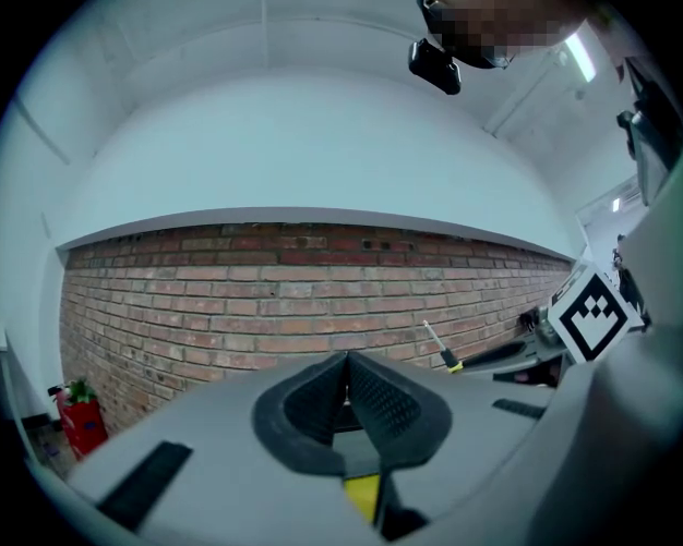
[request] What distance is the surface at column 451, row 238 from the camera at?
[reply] 0.689 m
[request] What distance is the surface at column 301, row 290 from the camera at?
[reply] 0.529 m
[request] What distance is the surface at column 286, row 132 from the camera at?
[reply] 0.536 m
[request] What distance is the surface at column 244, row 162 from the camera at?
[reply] 0.468 m
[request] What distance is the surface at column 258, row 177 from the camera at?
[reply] 0.459 m
